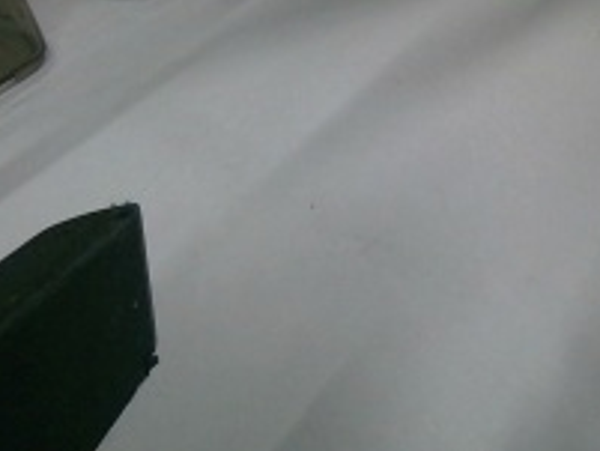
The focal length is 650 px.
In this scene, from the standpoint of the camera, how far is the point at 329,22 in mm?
209

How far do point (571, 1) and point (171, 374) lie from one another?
177 millimetres

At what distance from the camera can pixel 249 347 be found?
0.146 m

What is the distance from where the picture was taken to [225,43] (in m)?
0.205

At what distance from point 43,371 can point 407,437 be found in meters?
0.081

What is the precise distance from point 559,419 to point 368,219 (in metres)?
0.064

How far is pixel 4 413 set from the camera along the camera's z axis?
68 mm

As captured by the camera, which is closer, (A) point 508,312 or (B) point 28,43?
(A) point 508,312

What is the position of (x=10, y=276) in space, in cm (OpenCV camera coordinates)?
(-3.0, 0.5, 7.5)

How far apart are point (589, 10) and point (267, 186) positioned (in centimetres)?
13.1

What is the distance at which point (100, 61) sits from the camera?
202mm

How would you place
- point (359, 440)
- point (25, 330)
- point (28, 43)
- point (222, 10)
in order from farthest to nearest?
point (222, 10)
point (28, 43)
point (359, 440)
point (25, 330)

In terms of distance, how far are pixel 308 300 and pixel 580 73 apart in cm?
11.4

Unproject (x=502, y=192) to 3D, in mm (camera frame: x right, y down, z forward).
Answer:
(54, -9, 165)

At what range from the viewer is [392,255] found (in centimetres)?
15.7

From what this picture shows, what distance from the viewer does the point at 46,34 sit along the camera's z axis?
210 millimetres

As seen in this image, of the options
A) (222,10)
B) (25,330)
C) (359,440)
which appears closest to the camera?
(25,330)

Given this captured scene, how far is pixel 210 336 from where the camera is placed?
0.485ft

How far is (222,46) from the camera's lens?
0.670 feet

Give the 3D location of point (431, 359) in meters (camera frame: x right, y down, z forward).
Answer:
(0.029, 0.029, 0.140)

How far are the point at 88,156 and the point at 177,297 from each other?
0.168 feet

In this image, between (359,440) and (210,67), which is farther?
(210,67)

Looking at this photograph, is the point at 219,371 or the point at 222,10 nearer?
the point at 219,371
